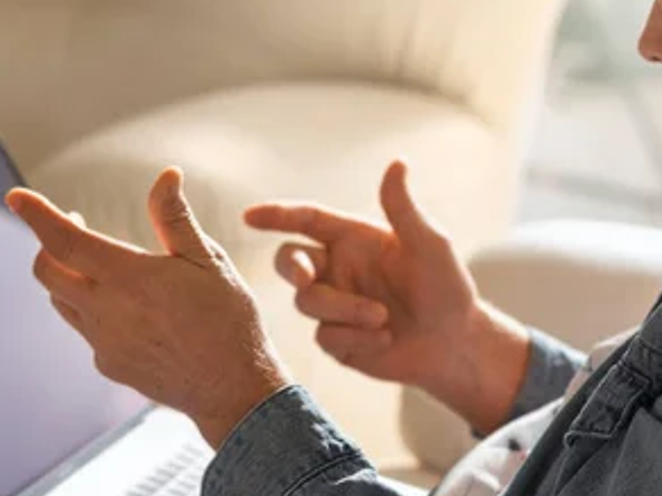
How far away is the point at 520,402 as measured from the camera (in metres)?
1.37

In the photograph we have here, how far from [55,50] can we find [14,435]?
104 centimetres

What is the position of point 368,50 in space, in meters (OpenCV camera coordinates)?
(0.05, -0.25, 2.11)

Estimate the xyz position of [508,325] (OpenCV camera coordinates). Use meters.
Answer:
(0.15, 0.06, 1.38)

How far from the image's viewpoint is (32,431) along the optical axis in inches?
50.9

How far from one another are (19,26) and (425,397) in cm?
95

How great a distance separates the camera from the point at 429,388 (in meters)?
1.39

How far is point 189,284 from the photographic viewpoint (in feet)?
3.53

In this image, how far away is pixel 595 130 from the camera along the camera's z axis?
289 centimetres

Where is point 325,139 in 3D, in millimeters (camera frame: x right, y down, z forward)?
(-6, -123, 1875)

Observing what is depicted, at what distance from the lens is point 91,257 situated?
1.08 m

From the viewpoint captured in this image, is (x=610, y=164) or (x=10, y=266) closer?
(x=10, y=266)

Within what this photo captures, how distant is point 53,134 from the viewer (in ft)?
7.17

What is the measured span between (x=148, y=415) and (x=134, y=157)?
40 centimetres

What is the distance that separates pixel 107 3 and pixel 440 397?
102 centimetres

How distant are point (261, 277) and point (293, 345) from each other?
0.42 feet

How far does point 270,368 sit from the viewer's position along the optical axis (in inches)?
41.6

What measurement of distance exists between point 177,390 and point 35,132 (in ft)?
3.92

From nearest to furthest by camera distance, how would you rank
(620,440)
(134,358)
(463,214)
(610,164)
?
(620,440), (134,358), (463,214), (610,164)

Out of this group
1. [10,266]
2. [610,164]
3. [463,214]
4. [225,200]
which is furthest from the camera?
[610,164]

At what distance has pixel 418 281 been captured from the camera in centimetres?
138

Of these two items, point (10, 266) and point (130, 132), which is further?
point (130, 132)

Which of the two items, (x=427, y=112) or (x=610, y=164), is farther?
(x=610, y=164)
